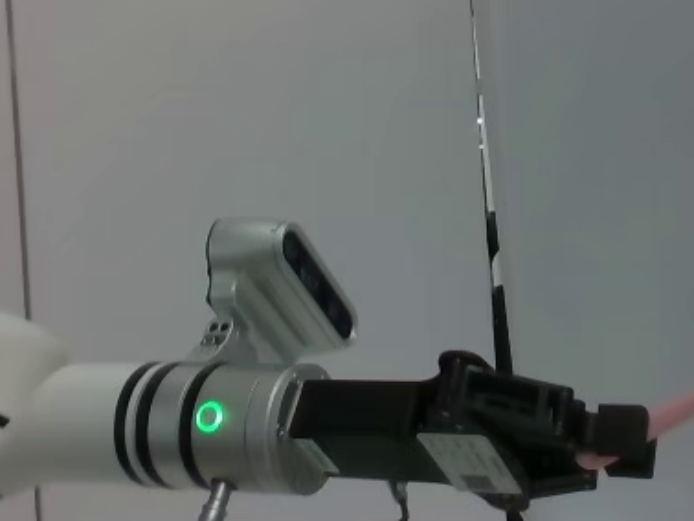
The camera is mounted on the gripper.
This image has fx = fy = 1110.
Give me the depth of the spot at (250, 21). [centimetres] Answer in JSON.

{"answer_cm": 95.8}

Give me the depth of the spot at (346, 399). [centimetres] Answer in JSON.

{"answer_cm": 48.4}

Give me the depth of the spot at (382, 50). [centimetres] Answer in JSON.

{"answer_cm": 102.2}

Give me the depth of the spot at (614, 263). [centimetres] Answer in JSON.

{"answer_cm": 93.4}

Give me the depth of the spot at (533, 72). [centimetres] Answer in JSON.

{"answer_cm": 101.6}

